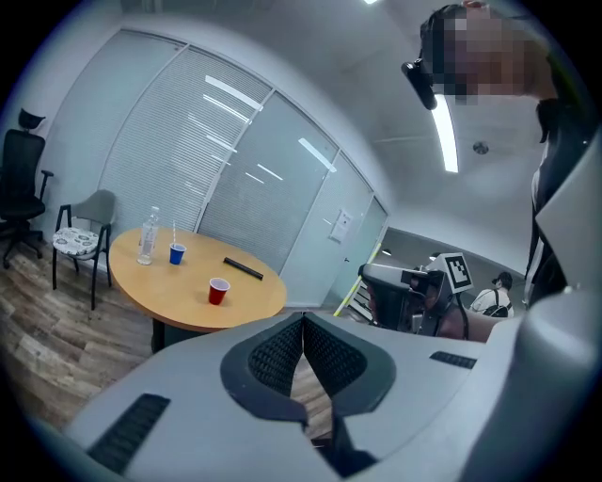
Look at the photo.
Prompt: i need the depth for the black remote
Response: Around 32.6 inches

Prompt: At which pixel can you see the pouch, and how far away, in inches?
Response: Not visible

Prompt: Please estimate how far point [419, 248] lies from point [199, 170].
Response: Around 253.7 inches

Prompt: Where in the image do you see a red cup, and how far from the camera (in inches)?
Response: [217, 291], 16.9 inches

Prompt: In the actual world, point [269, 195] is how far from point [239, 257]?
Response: Around 29.8 inches

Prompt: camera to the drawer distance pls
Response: No drawer in view

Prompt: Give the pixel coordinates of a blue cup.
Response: [177, 252]

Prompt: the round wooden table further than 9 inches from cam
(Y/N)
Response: Y

